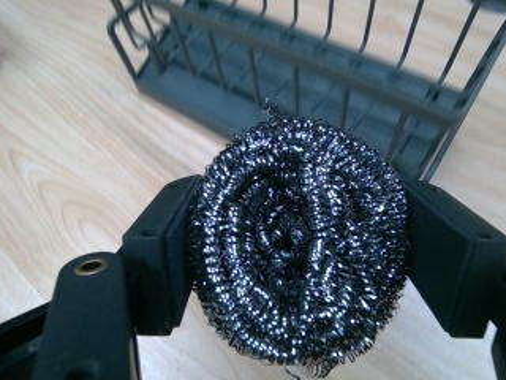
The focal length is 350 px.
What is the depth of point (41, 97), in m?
0.298
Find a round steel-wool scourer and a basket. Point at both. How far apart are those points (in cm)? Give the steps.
Round steel-wool scourer: pixel (298, 227), depth ≈ 8.4 cm
Basket: pixel (187, 57), depth ≈ 25.8 cm
Offset in the image plane ≈ 12.9 cm
Depth offset = 25.8 − 8.4 = 17.4 cm
Distance = √(offset in the image plane² + depth offset²) = √(12.9² + 17.4²) = 21.7 cm
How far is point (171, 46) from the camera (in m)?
0.271
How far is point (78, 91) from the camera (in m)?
0.297
